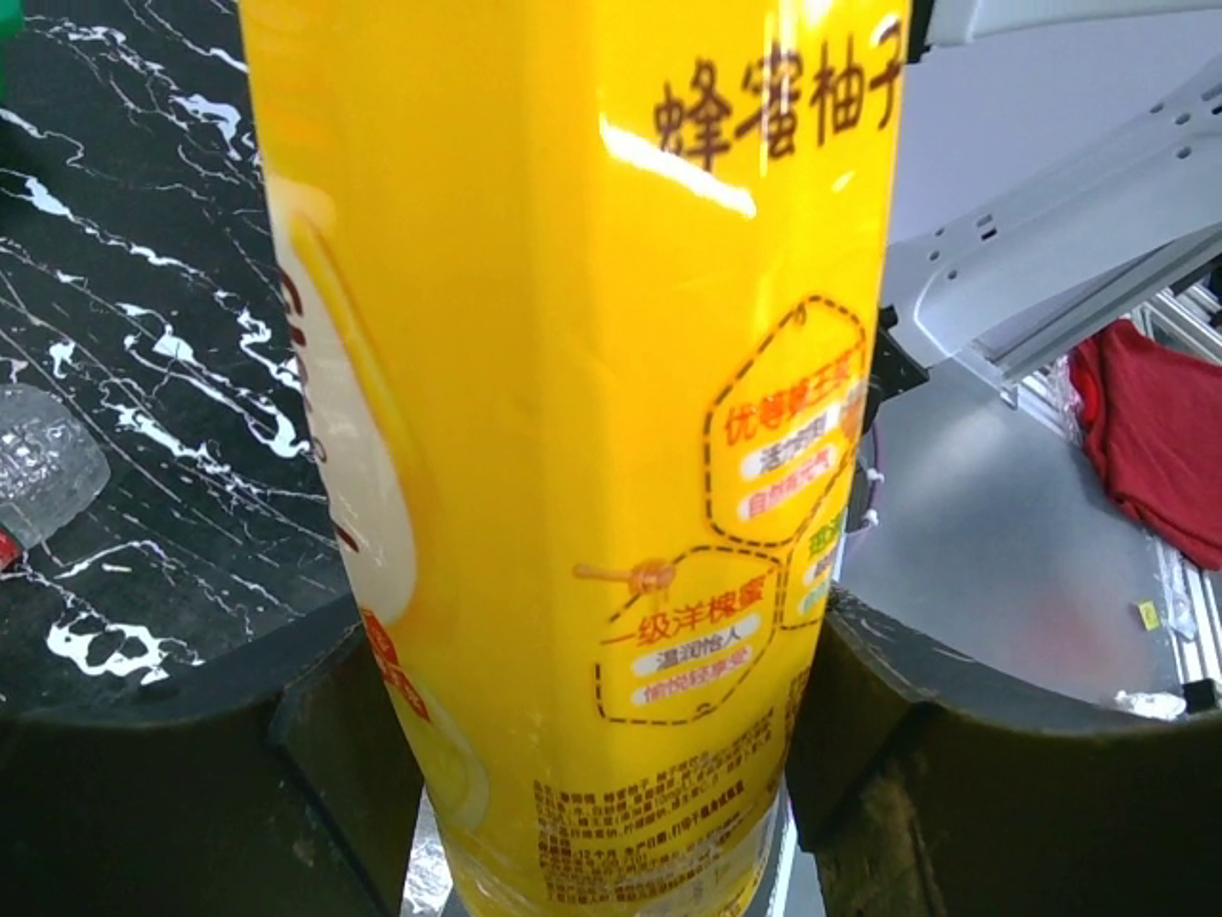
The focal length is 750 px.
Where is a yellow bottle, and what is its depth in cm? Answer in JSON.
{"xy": [579, 230], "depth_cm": 5.4}
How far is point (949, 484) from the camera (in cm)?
64.9
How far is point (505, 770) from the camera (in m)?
0.086
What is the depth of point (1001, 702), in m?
0.075
